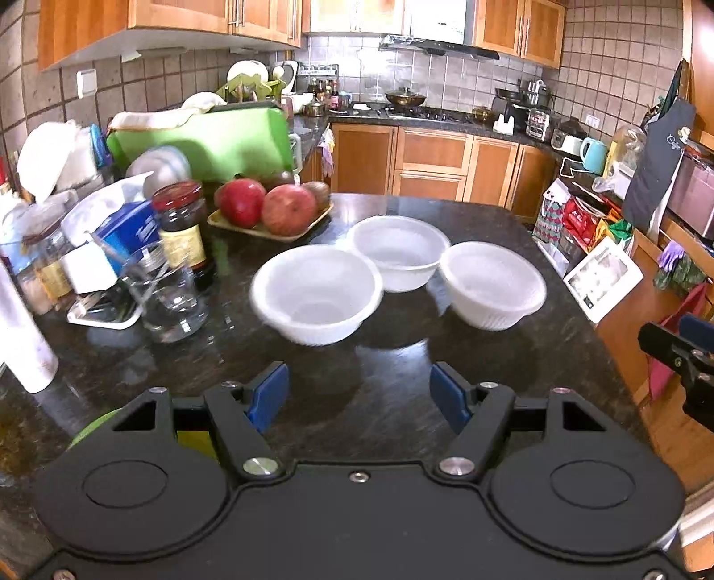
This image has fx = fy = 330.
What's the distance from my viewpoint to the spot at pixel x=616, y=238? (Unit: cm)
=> Roughly 134.0 cm
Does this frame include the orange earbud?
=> No
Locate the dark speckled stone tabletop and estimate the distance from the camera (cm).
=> x=402, y=402, 28.9 cm
